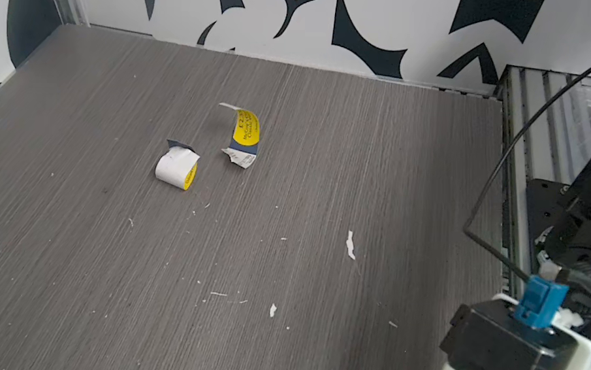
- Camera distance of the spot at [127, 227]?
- Around 47.5cm
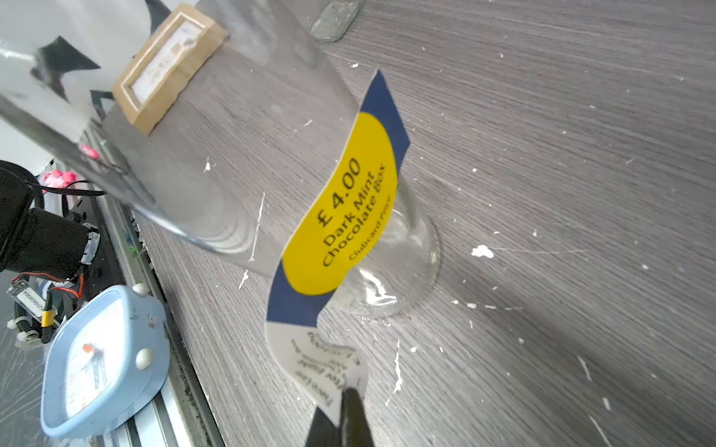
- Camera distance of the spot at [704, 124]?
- Around 16.6cm
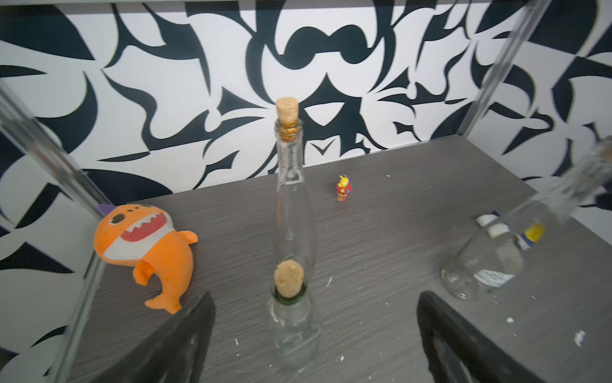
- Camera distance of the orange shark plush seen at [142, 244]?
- Around 38.6cm
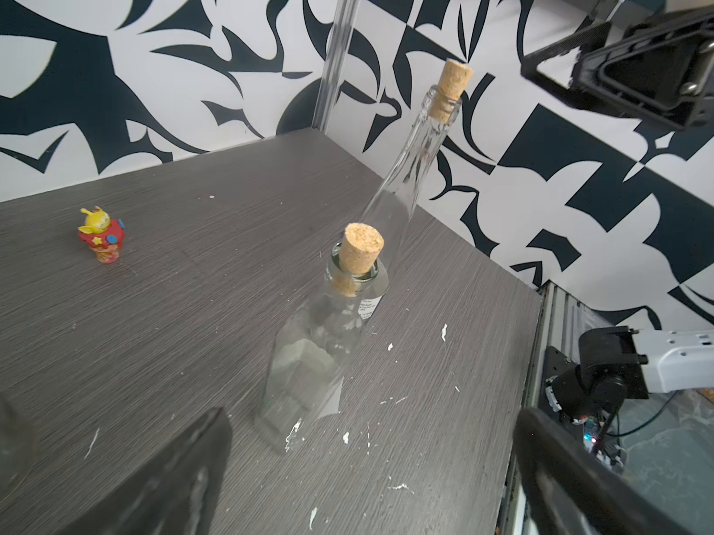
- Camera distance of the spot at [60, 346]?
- Around 32.3cm
